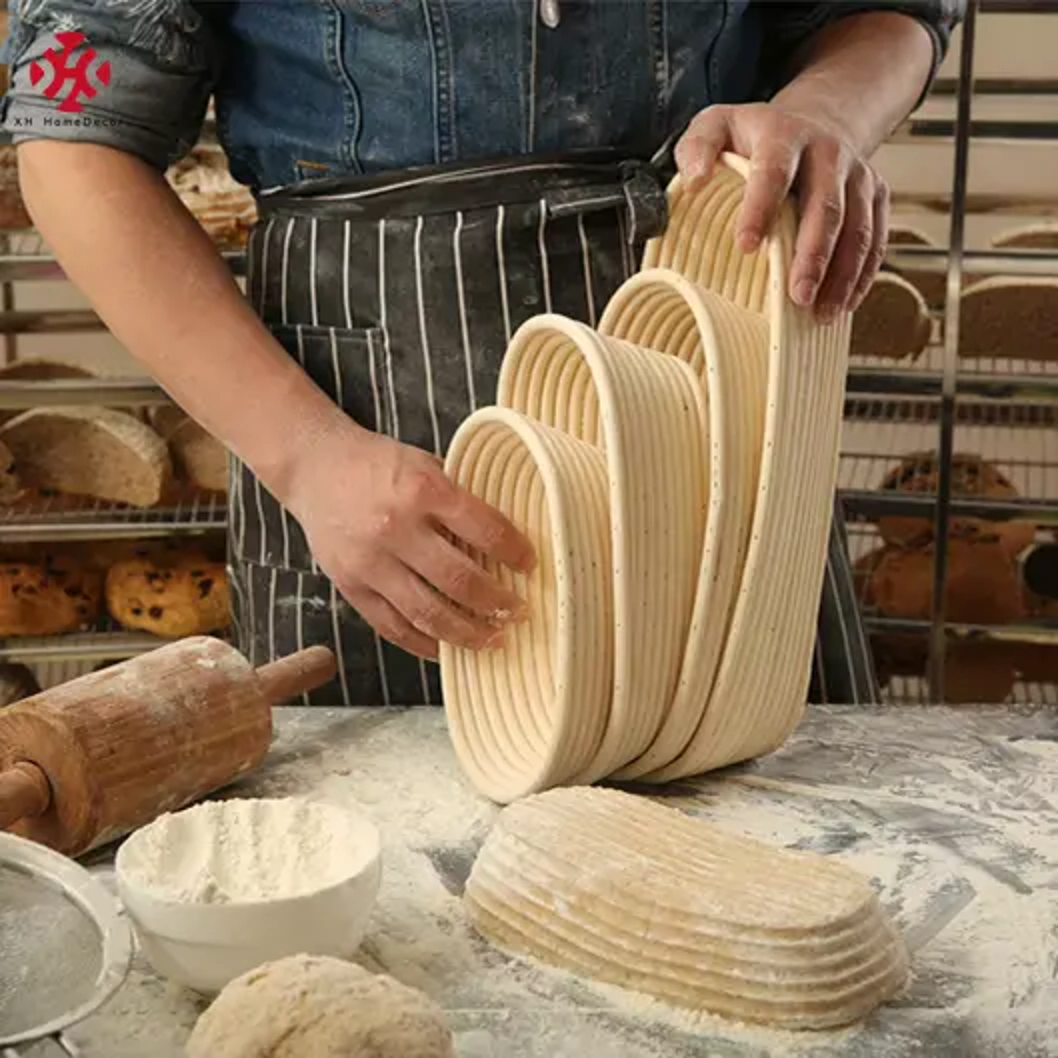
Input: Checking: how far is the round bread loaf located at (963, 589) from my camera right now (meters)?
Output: 2.930
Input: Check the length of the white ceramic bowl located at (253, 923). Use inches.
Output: 5.2
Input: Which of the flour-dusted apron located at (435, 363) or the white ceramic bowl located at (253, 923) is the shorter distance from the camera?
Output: white ceramic bowl
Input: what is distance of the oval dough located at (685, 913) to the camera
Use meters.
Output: 1.480
